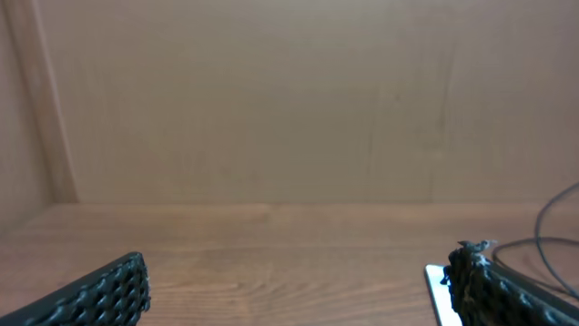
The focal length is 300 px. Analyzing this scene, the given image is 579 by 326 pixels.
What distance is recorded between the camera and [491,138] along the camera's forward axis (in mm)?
626

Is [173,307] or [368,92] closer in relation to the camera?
[173,307]

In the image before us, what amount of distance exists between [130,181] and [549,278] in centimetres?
79.4

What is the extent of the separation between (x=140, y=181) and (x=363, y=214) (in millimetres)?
500

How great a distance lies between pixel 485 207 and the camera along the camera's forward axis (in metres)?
0.642

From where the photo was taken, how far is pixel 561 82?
0.588 m

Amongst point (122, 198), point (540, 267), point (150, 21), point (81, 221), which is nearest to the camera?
point (540, 267)

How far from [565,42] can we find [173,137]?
806 mm

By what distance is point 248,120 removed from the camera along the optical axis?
622 mm

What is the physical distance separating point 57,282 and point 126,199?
10.15 inches

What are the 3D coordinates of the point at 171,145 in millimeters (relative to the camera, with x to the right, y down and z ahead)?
(-255, -38, 641)

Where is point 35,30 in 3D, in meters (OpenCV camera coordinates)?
(-0.495, -0.259, 0.574)

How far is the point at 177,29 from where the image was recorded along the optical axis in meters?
0.570

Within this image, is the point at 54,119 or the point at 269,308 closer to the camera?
the point at 269,308

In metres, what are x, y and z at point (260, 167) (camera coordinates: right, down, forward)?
(-0.063, 0.009, 0.653)

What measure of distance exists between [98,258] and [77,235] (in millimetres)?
110

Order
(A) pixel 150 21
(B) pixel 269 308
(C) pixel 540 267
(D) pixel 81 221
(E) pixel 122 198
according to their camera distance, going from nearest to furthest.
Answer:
(B) pixel 269 308 → (C) pixel 540 267 → (A) pixel 150 21 → (D) pixel 81 221 → (E) pixel 122 198

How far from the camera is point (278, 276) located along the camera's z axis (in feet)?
1.485

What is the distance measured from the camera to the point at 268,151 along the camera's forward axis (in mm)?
642

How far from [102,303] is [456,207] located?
27.93 inches

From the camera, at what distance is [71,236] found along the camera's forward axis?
1.847 feet

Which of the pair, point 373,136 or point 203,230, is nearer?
point 203,230

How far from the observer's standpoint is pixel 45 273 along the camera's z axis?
465 millimetres
